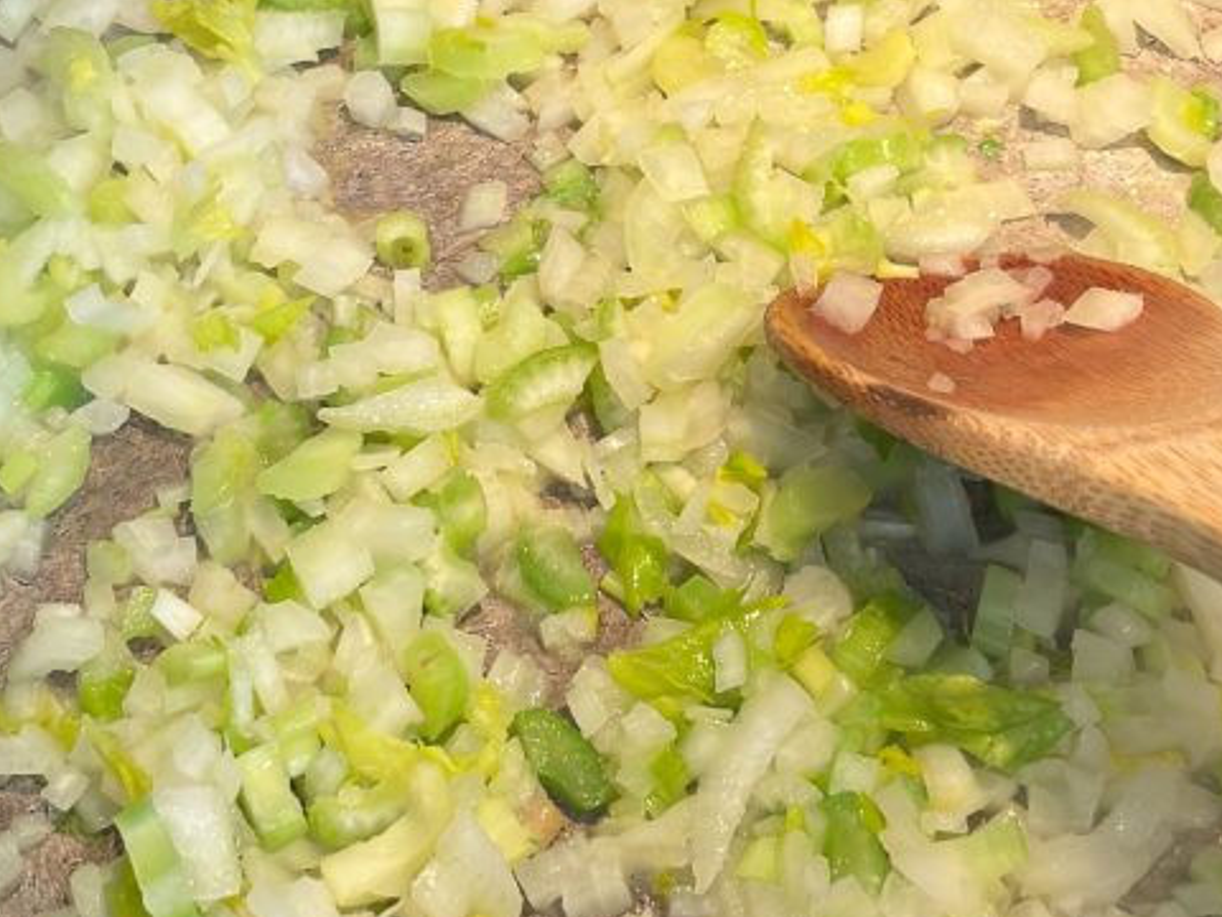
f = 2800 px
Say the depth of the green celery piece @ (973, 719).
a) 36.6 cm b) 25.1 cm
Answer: a
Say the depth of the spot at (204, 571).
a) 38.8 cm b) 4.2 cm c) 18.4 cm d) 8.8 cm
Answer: a
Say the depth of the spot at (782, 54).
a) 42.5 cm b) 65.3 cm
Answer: a
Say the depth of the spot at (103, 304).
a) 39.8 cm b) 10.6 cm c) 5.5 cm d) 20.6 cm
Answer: a
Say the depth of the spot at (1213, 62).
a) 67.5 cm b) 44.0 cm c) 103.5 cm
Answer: b
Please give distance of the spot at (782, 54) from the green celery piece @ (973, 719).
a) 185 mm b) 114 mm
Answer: b
